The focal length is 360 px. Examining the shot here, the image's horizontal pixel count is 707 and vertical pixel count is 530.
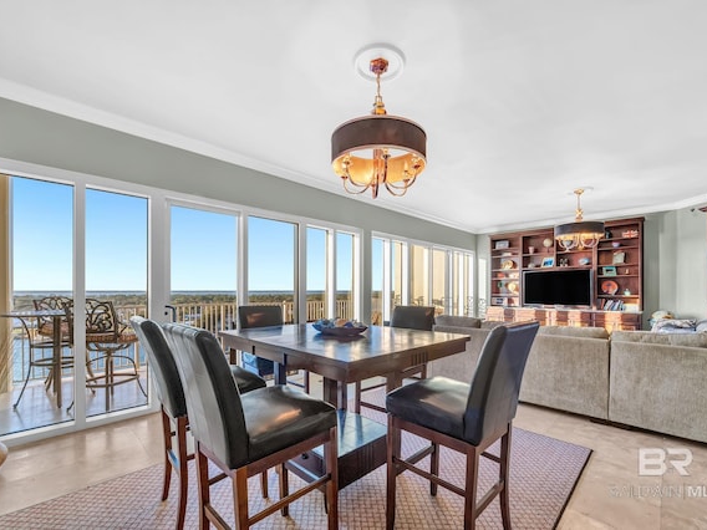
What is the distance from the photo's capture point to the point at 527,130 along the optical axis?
10.2 ft

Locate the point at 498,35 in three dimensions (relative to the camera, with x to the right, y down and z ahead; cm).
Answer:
(79, -124, 191)

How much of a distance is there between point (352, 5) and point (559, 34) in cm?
112

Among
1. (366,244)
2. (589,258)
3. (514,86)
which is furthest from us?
(589,258)

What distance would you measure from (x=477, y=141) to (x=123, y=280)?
3505 millimetres

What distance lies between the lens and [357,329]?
7.66 feet

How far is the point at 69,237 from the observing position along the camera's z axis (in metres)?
2.97

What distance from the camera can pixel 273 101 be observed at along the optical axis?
2.72 metres

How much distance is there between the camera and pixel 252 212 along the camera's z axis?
407 cm

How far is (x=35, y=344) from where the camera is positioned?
128 inches

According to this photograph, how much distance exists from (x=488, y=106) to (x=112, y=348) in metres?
3.89

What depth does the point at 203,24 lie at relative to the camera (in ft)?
6.29

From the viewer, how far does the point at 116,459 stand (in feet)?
8.10

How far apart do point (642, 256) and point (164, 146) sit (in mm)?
7507

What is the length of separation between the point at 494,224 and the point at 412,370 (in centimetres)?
612

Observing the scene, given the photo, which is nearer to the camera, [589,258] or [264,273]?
[264,273]

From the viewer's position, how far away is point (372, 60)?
2.11m

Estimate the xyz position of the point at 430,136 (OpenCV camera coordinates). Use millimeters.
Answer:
(710, -1184, 3275)

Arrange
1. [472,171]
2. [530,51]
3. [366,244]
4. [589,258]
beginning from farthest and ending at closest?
[589,258], [366,244], [472,171], [530,51]

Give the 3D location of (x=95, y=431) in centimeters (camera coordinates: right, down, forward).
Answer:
(-206, 133, 294)

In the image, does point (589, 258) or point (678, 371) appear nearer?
point (678, 371)

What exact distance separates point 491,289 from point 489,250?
2.96 ft
